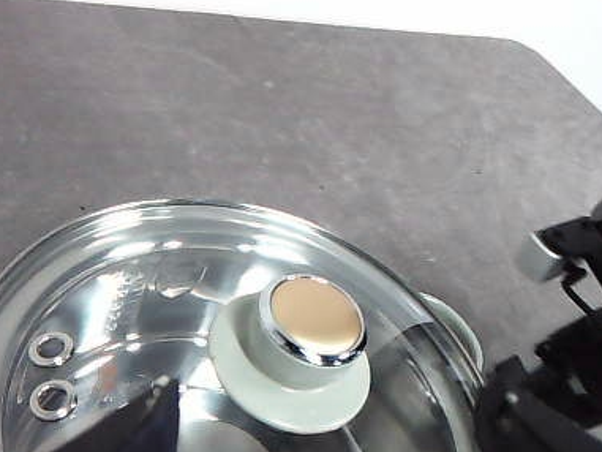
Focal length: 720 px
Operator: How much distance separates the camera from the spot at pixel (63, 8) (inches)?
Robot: 29.3 in
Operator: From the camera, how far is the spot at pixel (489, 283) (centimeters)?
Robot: 67.2 cm
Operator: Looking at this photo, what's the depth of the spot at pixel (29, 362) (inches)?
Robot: 12.0 in
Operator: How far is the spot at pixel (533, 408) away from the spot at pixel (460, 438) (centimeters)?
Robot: 26.0 cm
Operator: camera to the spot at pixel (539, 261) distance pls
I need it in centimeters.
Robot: 42.2 cm
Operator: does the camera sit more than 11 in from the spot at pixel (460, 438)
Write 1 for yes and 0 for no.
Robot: 1
